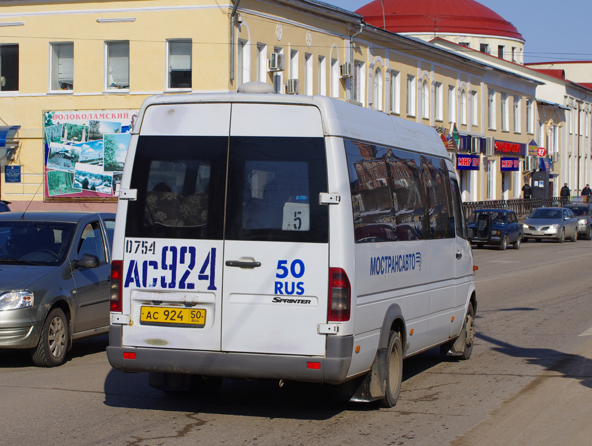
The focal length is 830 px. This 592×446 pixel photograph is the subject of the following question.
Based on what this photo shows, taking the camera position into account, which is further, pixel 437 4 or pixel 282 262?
pixel 437 4

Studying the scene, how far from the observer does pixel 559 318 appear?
1340 cm

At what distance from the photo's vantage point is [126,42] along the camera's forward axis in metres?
30.4

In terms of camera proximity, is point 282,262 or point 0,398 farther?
point 0,398

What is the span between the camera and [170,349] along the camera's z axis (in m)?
6.42

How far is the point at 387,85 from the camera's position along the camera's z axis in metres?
39.8

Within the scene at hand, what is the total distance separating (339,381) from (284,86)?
85.5ft

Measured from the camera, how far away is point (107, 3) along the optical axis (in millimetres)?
30312

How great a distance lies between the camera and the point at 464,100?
48562 mm

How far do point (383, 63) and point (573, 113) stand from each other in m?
37.2

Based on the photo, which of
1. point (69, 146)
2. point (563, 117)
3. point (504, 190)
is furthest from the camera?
point (563, 117)

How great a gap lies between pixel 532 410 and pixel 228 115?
3.60m

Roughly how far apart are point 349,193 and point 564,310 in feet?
30.9

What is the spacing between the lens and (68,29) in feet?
101

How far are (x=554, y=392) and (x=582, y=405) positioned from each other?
0.52 meters

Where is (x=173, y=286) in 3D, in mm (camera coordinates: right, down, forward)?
(-951, 494, 6441)

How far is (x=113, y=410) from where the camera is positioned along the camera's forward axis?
6.99 metres

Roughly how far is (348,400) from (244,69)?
2413 cm

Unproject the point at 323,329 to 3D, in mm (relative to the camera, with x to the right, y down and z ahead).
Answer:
(204, 788, 6145)

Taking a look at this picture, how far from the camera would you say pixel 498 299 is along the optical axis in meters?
16.2

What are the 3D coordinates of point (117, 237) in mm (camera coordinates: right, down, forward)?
(-1408, 117, 6582)

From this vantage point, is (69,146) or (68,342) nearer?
(68,342)

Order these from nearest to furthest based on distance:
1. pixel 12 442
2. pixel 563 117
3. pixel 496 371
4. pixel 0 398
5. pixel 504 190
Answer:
pixel 12 442
pixel 0 398
pixel 496 371
pixel 504 190
pixel 563 117
